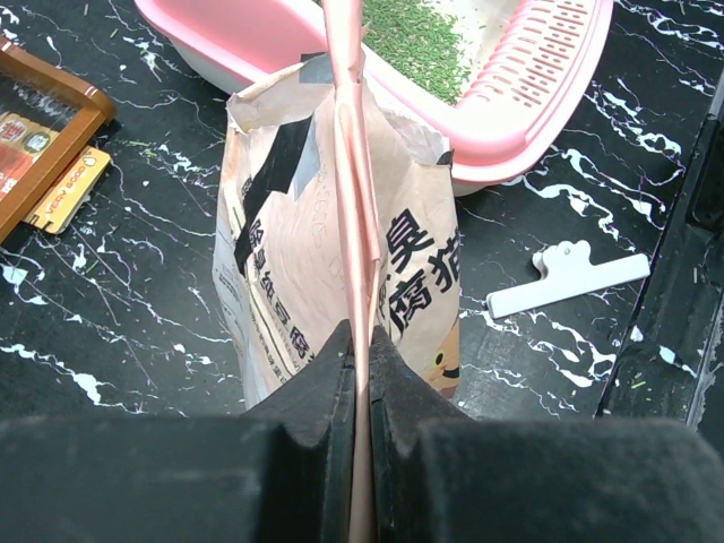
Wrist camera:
| distance from camera to point 522,158 | 352 millimeters |
| point 613,260 depth from viewpoint | 415 millimeters |
| point 180,195 depth estimate | 415 millimeters |
| point 552,229 depth estimate | 429 millimeters |
| depth reading for point 670,263 | 429 millimeters |
| distance camera to point 524,119 | 351 millimeters |
| measured depth of point 108,148 | 424 millimeters |
| distance from point 108,148 to point 552,229 | 394 millimeters |
